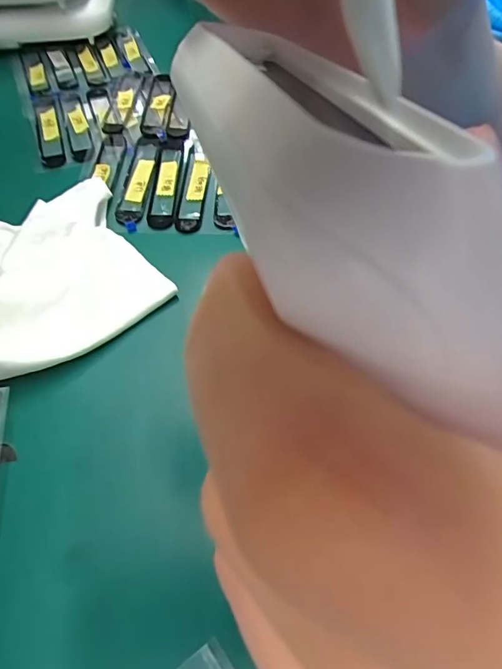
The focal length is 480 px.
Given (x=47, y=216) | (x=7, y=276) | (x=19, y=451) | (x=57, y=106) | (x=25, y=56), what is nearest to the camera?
(x=19, y=451)

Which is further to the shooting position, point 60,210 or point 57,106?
point 57,106

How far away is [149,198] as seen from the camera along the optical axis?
284 millimetres

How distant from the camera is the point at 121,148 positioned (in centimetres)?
31.2

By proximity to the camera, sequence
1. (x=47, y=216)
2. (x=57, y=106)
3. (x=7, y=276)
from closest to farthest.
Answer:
(x=7, y=276)
(x=47, y=216)
(x=57, y=106)

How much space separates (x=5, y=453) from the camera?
0.650 feet

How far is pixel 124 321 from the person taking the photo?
232mm

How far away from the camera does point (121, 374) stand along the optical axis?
22.7 cm

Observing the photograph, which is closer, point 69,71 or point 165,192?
point 165,192

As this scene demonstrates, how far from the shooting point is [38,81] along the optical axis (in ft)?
1.155

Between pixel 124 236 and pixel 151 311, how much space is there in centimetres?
5.8

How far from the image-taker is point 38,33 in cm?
36.7

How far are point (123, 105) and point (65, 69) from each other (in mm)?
74

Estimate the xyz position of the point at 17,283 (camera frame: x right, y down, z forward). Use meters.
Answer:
(-0.113, -0.025, 0.233)

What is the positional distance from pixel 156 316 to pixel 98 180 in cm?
10.7

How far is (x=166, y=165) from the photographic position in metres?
0.299

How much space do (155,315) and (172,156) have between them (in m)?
0.124

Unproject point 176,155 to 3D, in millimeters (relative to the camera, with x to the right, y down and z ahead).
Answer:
(-48, -114, 307)

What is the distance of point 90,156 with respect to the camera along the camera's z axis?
30.6 centimetres

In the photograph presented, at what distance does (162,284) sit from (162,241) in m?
0.039

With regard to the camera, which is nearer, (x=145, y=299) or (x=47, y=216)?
(x=145, y=299)

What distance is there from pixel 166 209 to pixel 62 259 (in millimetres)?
69

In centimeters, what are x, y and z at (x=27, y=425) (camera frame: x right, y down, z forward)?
(-9.5, 3.9, 20.5)
